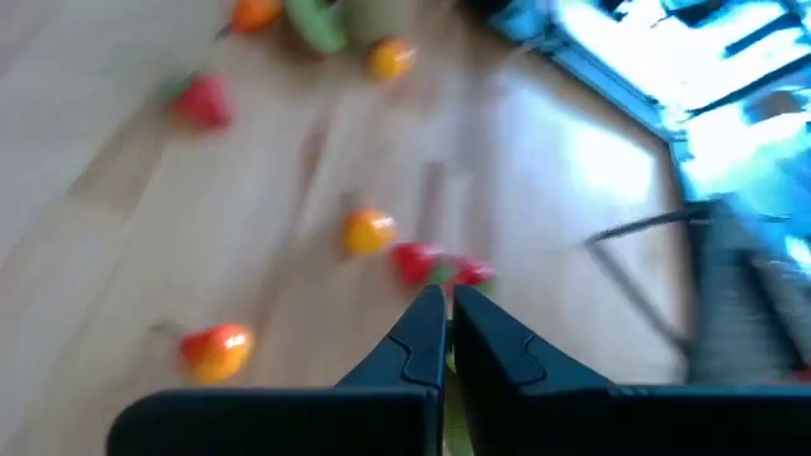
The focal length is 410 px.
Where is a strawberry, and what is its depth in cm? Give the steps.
Position in the image: (200, 107)
Opposite edges: (196, 124), (213, 75)
Apparent size = √((213 − 196)² + (124 − 75)²) = 52 px
True size ≈ 3.3 cm
Depth = focal length × true size ÷ apparent size = 410 × 3.3 ÷ 52 = 26.0 cm
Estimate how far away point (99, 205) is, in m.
0.23
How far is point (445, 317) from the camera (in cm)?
8.3
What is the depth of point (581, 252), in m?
0.44
